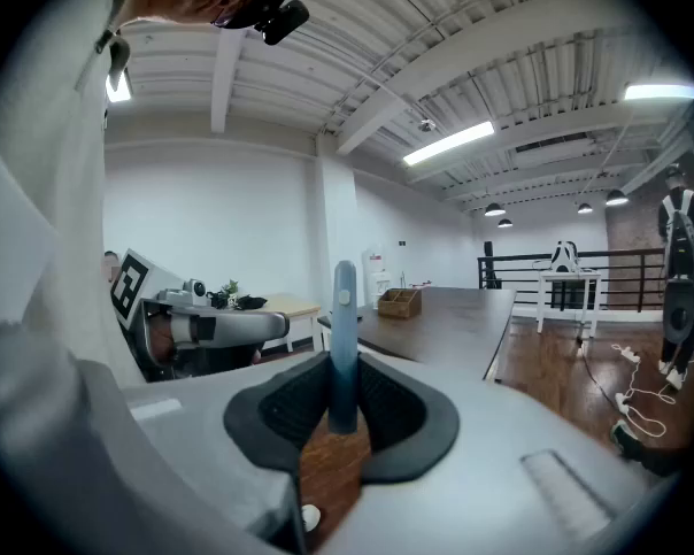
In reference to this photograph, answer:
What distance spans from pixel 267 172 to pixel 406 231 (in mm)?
2576

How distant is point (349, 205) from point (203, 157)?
190.9 centimetres

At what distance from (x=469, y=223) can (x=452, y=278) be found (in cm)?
229.6

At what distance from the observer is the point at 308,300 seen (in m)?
2.196

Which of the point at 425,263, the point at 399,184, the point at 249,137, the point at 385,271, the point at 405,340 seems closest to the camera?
the point at 405,340

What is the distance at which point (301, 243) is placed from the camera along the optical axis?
2.117 metres

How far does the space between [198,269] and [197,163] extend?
119.6cm

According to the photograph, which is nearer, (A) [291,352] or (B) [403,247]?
(A) [291,352]

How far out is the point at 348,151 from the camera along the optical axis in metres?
2.027

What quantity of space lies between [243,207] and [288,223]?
1.882 ft

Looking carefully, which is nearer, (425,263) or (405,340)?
(405,340)

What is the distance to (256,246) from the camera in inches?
71.18

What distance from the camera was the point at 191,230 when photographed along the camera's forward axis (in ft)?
4.564

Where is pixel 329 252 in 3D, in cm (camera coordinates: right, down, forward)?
(-21.8, -31.0, 209.7)

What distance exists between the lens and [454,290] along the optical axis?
1307 millimetres

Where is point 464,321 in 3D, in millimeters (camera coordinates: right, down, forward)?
(506, 191, 663)

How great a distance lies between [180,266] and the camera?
135.6cm

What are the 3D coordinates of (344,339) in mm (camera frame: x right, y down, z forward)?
(-2, 37, 101)

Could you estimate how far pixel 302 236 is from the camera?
2119mm

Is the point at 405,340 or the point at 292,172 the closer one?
the point at 405,340

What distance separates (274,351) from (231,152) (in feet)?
7.992

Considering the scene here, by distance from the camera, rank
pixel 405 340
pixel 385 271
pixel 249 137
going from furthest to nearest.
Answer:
pixel 385 271, pixel 249 137, pixel 405 340

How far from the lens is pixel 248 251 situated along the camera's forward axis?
69.28 inches
